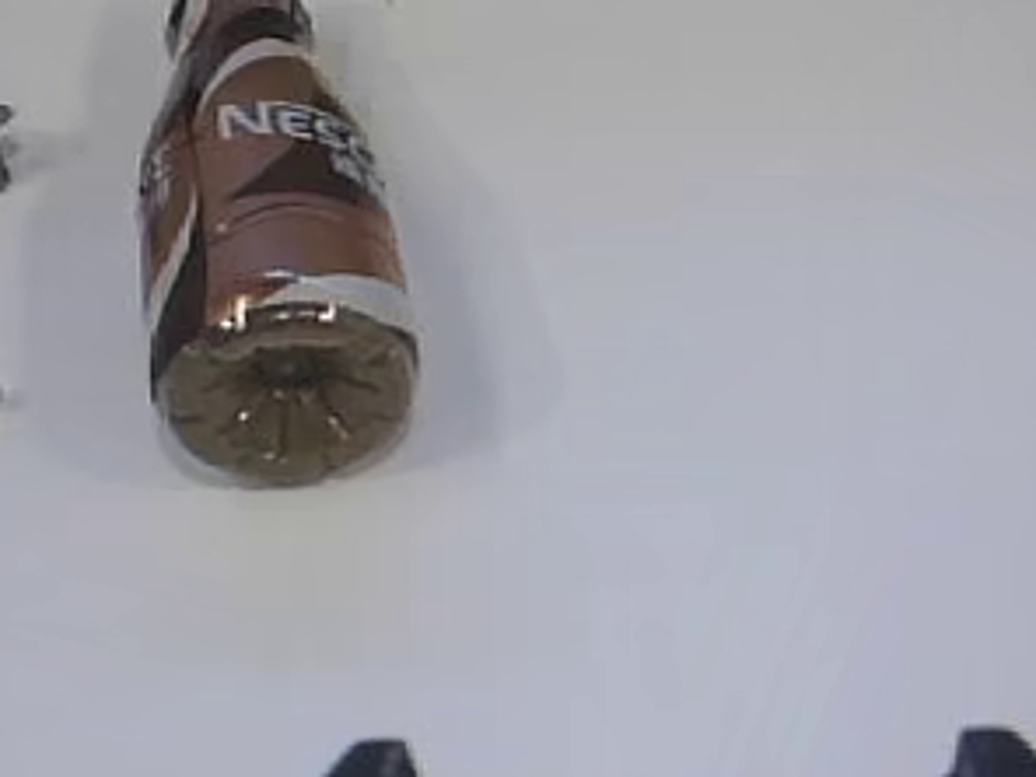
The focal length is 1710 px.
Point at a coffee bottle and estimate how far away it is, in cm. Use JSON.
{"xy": [274, 264], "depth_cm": 36.3}
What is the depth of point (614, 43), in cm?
50.7
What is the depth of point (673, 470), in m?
0.410
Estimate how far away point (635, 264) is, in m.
0.452
